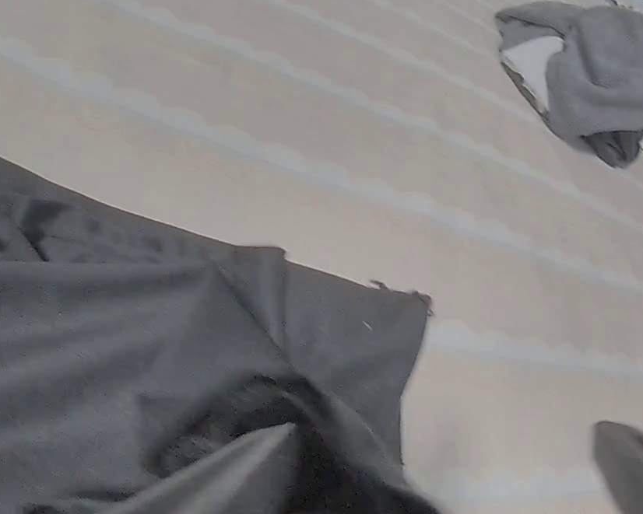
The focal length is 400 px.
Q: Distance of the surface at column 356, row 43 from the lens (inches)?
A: The camera is 12 in from the surface at column 356, row 43.
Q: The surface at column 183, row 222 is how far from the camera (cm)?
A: Approximately 19 cm.
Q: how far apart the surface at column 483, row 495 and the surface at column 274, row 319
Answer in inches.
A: Around 5 in, point to point.
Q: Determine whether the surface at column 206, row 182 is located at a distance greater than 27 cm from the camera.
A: no
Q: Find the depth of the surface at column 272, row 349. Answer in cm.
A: I'd say 16 cm.
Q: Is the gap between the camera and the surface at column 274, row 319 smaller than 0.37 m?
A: yes
